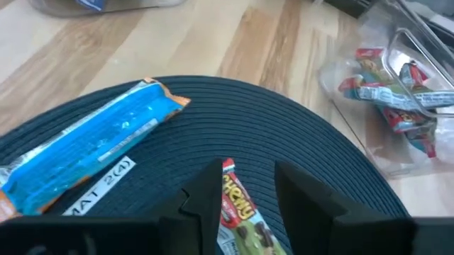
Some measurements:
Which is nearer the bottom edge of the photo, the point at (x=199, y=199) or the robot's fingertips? the point at (x=199, y=199)
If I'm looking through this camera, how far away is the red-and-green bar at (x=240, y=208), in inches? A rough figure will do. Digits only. 6
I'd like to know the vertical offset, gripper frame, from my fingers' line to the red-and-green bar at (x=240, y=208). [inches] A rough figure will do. down: 2
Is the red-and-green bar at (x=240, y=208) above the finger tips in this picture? no
